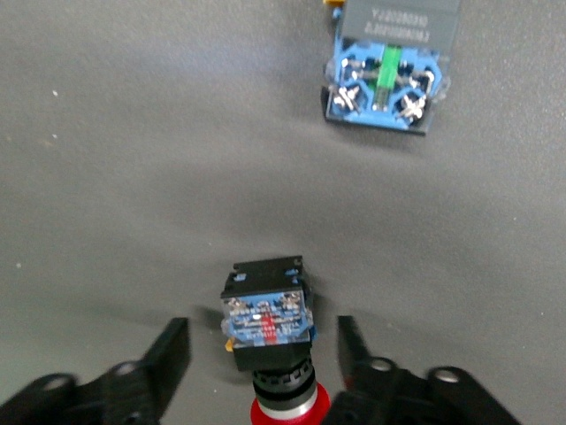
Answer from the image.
**Pixel (x=461, y=85) vs pixel (x=238, y=243), which is nearer the lens?**
Pixel (x=461, y=85)

**Length of the straight line joining pixel (x=461, y=85) and pixel (x=163, y=373)? Round it.**
Around 15 cm

**Does pixel (x=462, y=387) or pixel (x=163, y=373) sit farther from the camera?**
Pixel (x=163, y=373)

